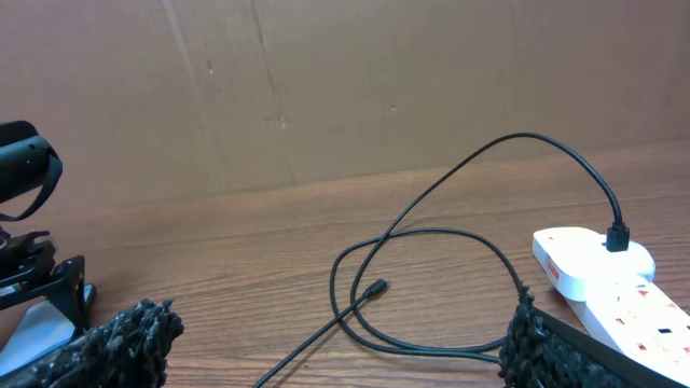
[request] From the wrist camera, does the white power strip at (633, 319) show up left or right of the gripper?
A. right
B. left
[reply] A
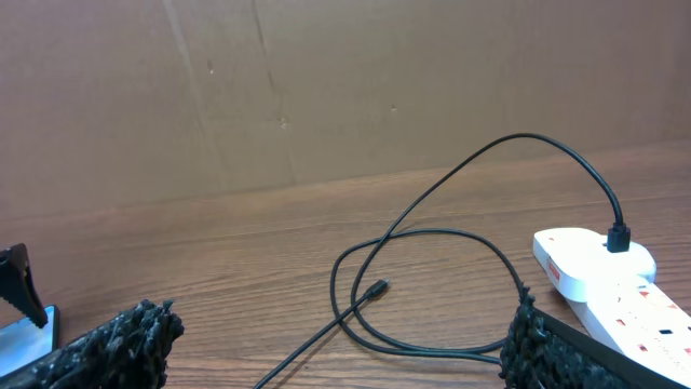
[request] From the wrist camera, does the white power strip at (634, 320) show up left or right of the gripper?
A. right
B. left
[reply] A
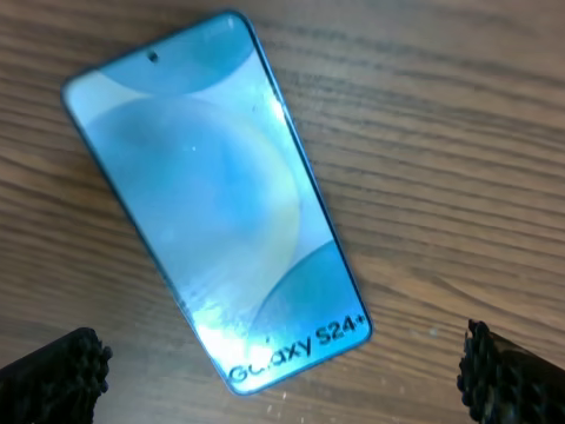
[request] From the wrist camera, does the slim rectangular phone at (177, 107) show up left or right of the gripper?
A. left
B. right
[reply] A
